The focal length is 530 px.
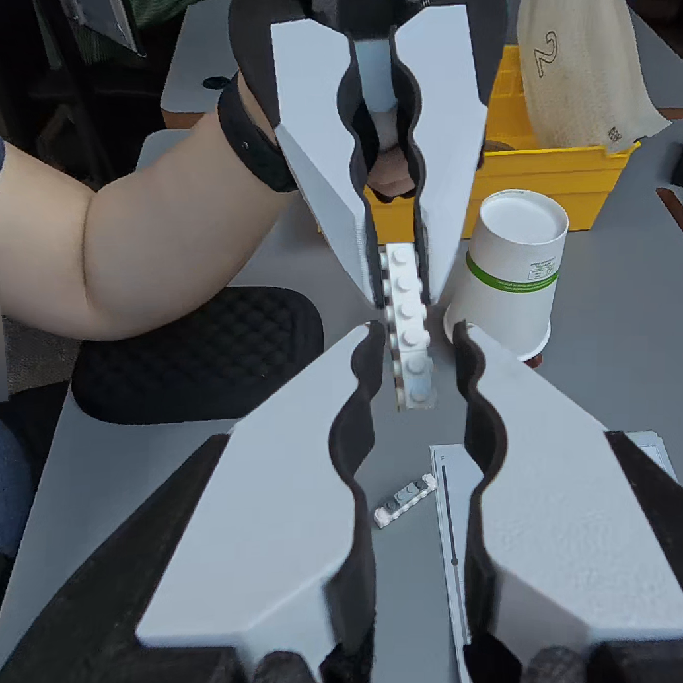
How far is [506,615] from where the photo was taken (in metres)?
0.066

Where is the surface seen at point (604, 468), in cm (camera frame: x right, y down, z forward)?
(4.3, 2.1, 8.0)

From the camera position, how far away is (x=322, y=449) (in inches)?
3.62

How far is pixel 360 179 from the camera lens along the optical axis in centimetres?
17.0

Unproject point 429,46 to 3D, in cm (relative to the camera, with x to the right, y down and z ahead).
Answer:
(3.0, -9.4, 17.4)

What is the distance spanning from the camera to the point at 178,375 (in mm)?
424

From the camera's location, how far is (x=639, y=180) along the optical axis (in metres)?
0.588

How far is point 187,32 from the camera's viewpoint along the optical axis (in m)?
0.849

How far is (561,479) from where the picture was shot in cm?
7.9

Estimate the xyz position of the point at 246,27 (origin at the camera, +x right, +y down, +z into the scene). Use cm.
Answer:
(-2.8, -10.1, 18.7)

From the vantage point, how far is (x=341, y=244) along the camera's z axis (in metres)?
0.161

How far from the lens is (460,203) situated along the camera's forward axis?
0.516 ft
